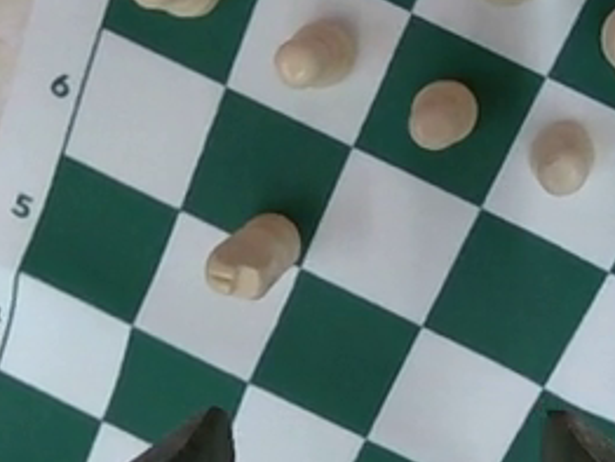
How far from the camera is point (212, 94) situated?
0.821ft

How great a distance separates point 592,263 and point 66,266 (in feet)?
0.486

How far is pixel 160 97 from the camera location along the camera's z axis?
0.254 metres

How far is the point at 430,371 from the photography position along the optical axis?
252mm

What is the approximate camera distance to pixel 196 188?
0.258 m

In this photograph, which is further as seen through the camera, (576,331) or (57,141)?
(57,141)

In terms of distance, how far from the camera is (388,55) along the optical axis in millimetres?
235

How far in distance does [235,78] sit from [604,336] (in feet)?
0.389

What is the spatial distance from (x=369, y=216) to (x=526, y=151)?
1.77 inches

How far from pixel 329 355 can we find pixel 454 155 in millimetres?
66

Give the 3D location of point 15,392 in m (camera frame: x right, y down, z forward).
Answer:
(-0.089, 0.050, 0.290)

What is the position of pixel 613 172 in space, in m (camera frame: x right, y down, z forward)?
(0.077, -0.015, 0.226)

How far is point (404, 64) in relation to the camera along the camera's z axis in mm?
235

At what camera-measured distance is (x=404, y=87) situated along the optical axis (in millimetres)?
236

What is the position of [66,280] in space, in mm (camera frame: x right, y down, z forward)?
(-69, 15, 274)

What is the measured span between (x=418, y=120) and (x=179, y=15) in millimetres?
67

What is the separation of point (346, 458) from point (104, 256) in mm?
90

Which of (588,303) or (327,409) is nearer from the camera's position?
(588,303)

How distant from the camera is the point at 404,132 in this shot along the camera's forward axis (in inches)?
9.40

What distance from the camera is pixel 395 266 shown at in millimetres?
248

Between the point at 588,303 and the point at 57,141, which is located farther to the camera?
the point at 57,141
